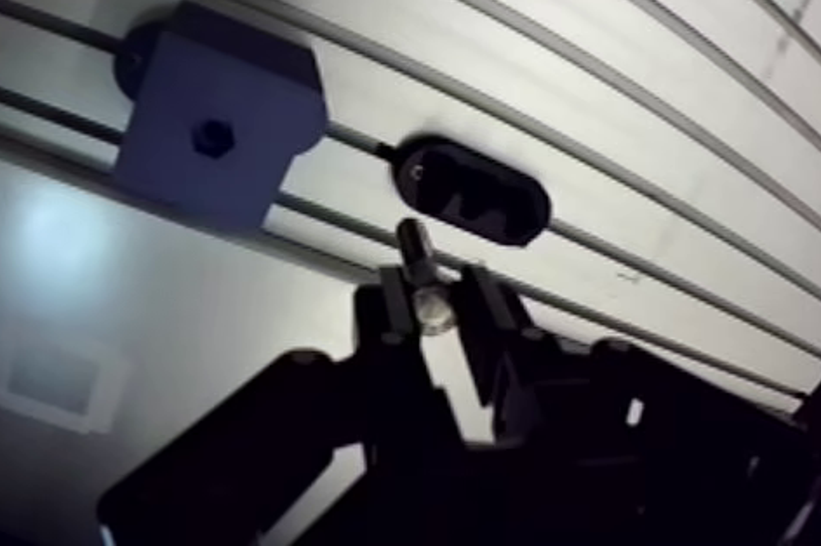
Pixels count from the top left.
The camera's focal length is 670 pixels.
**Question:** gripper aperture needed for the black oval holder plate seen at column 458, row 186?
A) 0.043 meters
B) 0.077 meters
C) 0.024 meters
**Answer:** A)

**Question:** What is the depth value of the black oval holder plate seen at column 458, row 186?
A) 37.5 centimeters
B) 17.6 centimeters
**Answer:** A)

